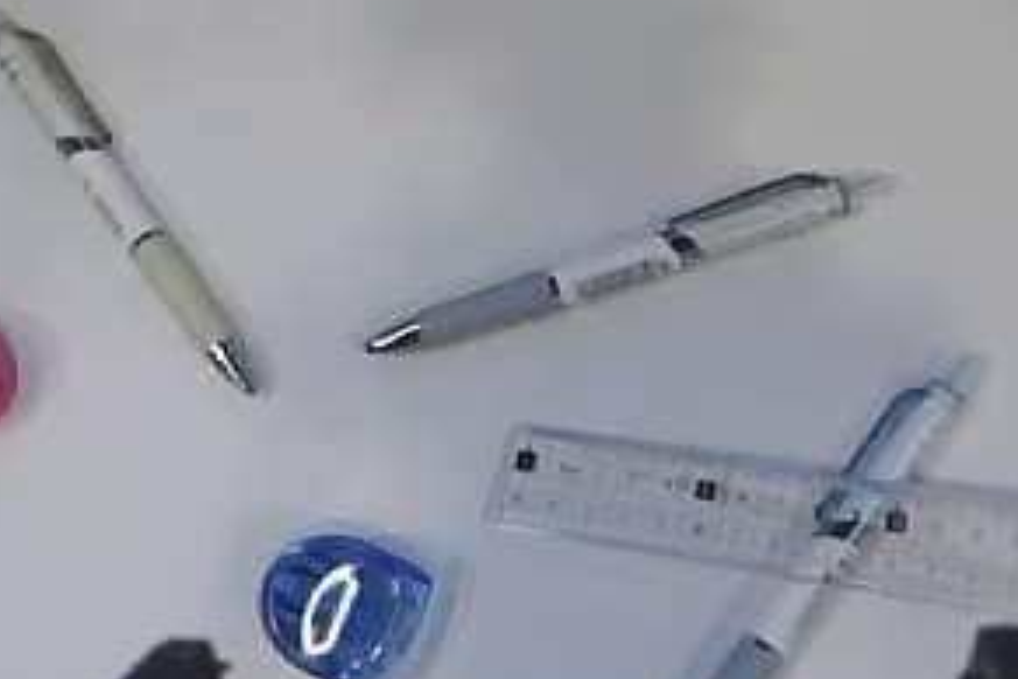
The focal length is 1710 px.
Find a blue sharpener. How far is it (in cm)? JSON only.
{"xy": [351, 614], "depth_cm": 43.5}
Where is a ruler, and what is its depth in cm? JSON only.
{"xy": [802, 505], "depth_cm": 44.7}
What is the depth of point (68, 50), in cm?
51.2
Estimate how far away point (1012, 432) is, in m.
0.45
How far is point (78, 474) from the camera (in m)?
0.47
